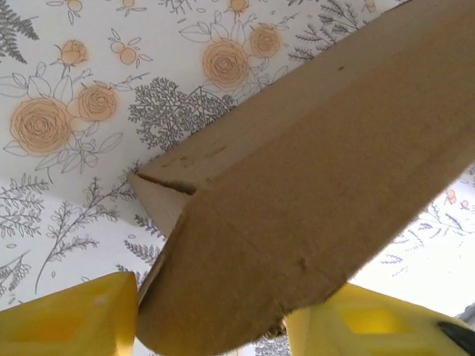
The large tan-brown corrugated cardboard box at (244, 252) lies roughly 0.023 m from the fingertips.
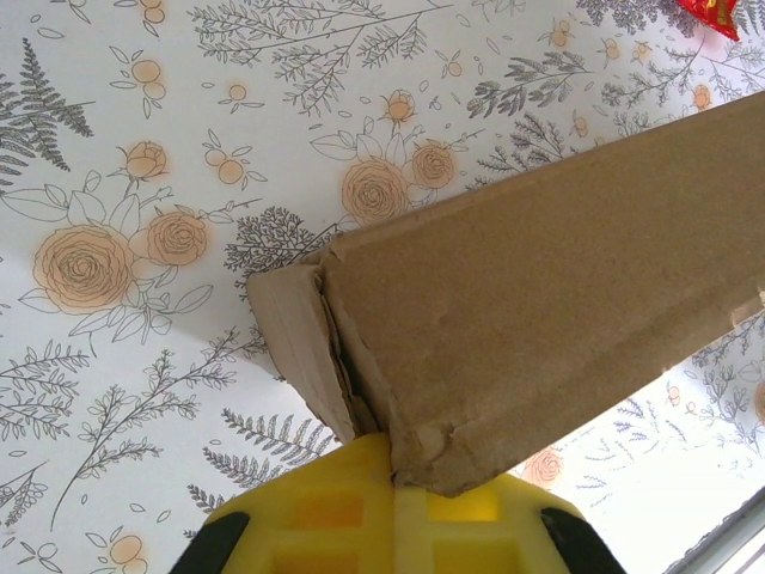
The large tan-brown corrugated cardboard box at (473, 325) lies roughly 0.032 m from the fingertips.
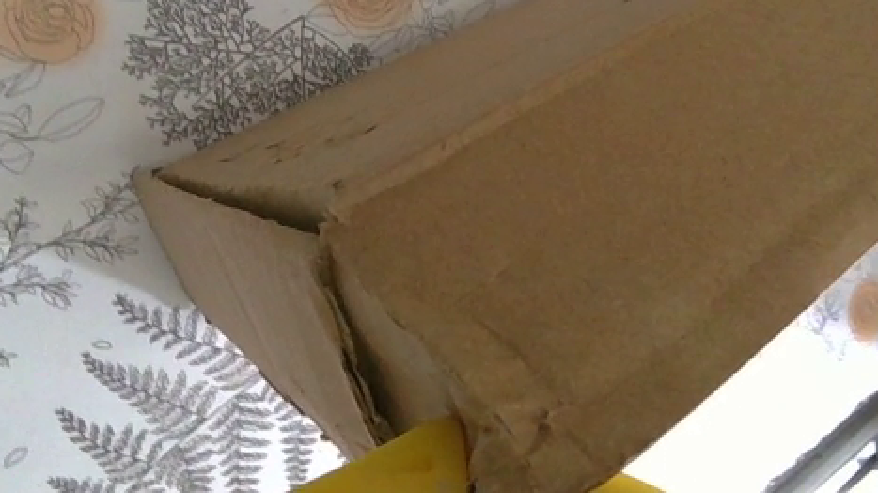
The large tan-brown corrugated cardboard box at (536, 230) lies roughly 0.031 m from the fingertips.
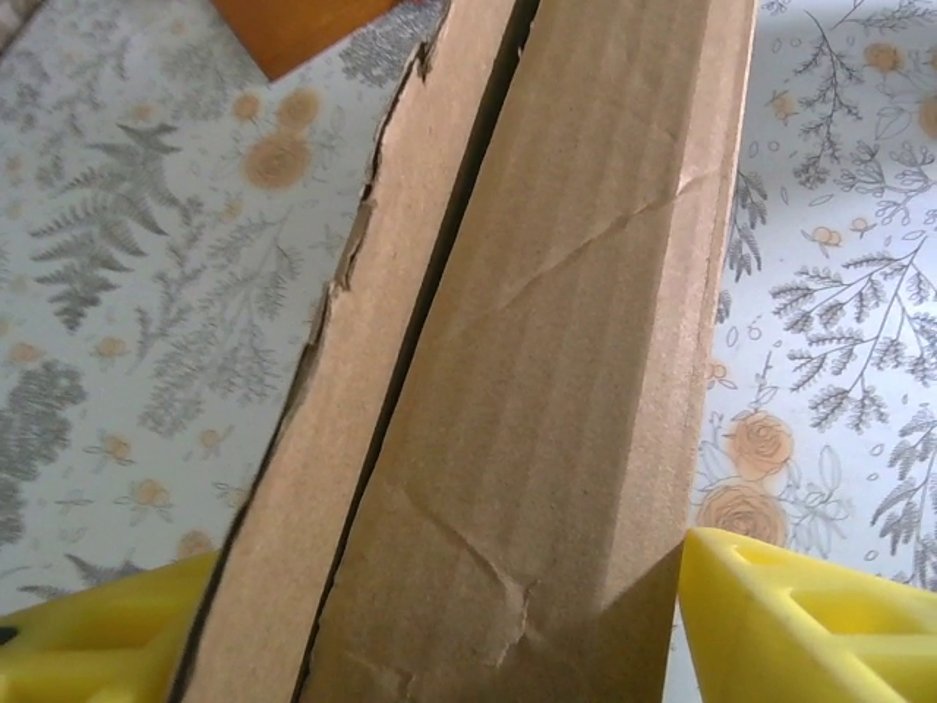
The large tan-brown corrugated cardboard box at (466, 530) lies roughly 0.010 m from the fingertips.
